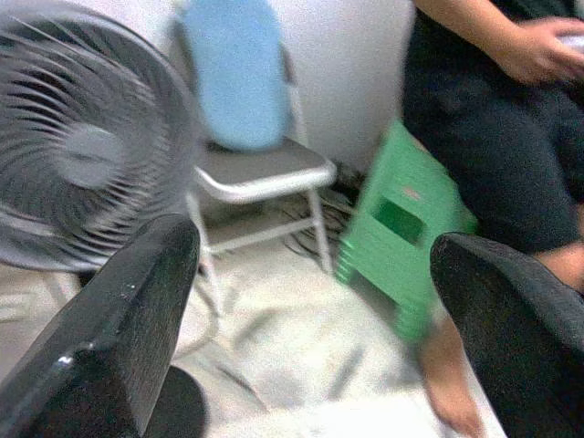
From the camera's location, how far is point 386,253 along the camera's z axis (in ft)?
3.326

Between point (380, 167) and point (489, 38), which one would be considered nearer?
point (489, 38)

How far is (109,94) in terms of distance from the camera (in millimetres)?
382

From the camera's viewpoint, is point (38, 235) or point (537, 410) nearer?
point (537, 410)

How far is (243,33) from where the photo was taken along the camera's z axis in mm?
1001

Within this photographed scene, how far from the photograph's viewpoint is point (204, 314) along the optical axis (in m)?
1.033

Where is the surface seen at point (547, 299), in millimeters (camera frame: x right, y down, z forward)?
(43, 14, 63)

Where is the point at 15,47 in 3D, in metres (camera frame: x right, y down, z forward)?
(-0.241, -0.150, 0.320)

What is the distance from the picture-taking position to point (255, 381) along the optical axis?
0.882 meters

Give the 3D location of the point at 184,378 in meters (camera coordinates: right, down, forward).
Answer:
(-0.251, 0.364, 0.855)

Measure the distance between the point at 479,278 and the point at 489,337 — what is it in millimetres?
12

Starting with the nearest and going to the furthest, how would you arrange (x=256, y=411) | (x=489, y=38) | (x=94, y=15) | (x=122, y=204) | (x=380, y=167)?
1. (x=94, y=15)
2. (x=122, y=204)
3. (x=489, y=38)
4. (x=256, y=411)
5. (x=380, y=167)

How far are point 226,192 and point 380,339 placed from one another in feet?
1.880

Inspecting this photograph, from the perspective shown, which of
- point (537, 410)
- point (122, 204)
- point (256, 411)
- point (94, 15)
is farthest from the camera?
point (256, 411)

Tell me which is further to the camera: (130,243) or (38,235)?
(38,235)

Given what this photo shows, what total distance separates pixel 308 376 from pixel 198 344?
291mm

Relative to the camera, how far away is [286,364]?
3.035 feet

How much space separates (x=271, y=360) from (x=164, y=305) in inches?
36.20

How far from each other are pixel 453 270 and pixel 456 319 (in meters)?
0.012

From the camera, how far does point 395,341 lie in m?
1.019

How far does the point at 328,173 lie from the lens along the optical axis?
3.374ft

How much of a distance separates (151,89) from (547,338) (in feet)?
1.422

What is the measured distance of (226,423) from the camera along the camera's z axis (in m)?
0.800
